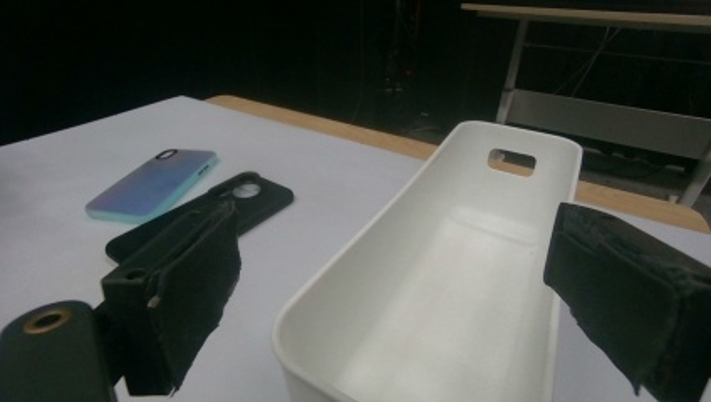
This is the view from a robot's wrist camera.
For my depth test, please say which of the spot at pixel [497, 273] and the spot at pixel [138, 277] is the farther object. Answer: the spot at pixel [497, 273]
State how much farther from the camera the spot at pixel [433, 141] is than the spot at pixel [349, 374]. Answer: 70.0 in
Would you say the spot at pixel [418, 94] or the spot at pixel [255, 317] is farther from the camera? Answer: the spot at pixel [418, 94]
